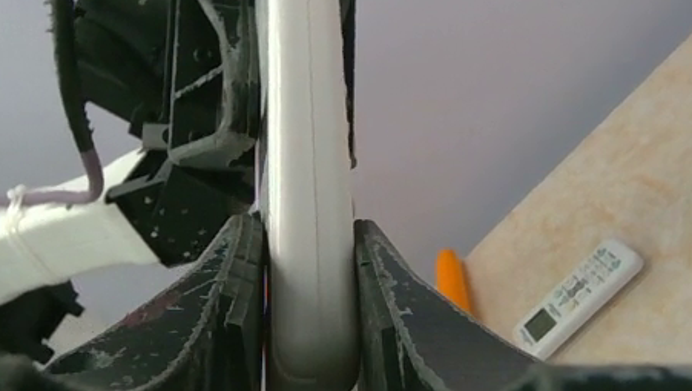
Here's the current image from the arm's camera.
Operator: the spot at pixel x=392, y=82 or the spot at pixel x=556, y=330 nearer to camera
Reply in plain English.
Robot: I'd say the spot at pixel x=556, y=330.
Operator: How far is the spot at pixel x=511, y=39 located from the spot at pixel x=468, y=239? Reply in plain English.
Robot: Around 26.5 cm.
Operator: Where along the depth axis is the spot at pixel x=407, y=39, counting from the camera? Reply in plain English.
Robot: 78.6 cm from the camera.
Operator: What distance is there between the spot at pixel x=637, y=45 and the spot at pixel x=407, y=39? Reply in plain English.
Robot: Estimated: 29.6 cm.
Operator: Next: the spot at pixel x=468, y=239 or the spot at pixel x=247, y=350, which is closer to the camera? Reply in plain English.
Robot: Going with the spot at pixel x=247, y=350.
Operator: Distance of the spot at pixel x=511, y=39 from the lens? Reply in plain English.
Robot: That's 80.4 cm.
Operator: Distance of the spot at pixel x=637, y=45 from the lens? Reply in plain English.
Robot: The camera is 82.9 cm from the spot at pixel x=637, y=45.
